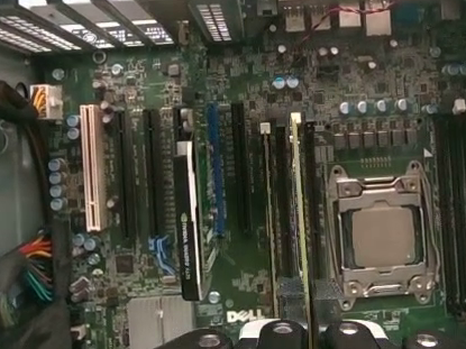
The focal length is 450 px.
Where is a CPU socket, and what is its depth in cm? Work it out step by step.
Position in the image: (384, 237)
Edge pixels: (379, 177), (389, 294)
Size in pixels = √((389 − 379)² + (294 − 177)²) = 117 px
True size ≈ 8.3 cm
Depth = focal length × true size / size in pixels = 450 × 8.3 / 117 = 31.9 cm
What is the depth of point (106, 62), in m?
0.314
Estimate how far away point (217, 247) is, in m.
0.293
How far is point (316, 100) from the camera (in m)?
0.317
